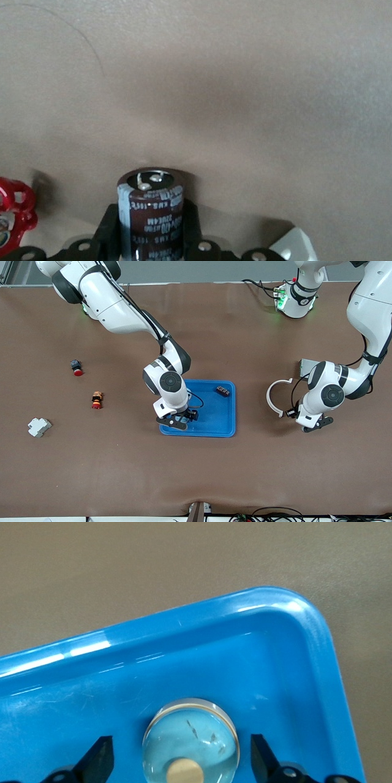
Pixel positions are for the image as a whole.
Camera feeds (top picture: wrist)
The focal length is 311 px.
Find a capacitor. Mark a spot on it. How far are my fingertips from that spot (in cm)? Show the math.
Where the fingertips would meet: at (152, 233), depth ≈ 16.4 cm
Capacitor: at (150, 227), depth ≈ 13.1 cm
Ahead = object depth - fingertip depth = 13.1 - 16.4 = -3.3 cm
Right of the fingertips ≈ 0.2 cm
Down from the fingertips ≈ -1.5 cm
Total distance = sqrt(ahead^2 + right^2 + down^2) = sqrt((-3.3)^2 + 0.2^2 + (-1.5)^2) = 3.6 cm
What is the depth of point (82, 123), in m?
0.154
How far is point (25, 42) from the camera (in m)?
0.147
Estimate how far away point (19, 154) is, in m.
0.162
